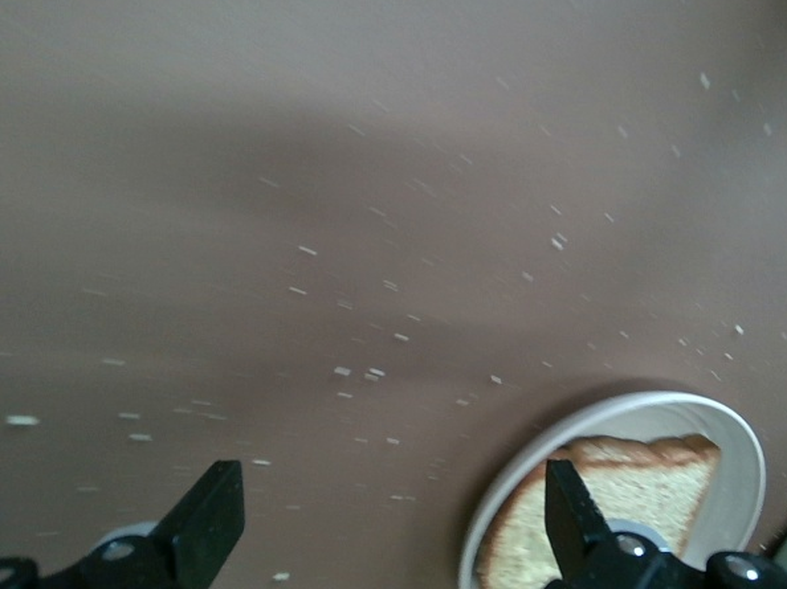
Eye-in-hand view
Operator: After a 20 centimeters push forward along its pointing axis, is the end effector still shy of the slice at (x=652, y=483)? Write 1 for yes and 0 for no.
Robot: 0
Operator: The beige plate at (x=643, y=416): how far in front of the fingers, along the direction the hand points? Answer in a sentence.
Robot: The remaining forward travel before the fingers are even with the beige plate at (x=643, y=416) is 12.7 centimeters.
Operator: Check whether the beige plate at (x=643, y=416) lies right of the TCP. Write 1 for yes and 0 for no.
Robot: 1
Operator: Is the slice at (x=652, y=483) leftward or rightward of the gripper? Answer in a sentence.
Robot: In the photo, the slice at (x=652, y=483) is found to the right of the gripper.
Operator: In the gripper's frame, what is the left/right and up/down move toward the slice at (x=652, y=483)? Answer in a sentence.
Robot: To center the slice at (x=652, y=483) on the tool axis, the gripper moves 13.9 centimeters to the right and 6.8 centimeters down.
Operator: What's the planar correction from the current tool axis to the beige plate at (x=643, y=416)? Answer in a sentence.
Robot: The sideways and vertical offset from the gripper's axis to the beige plate at (x=643, y=416) is 13.3 centimeters to the right and 2.9 centimeters down.
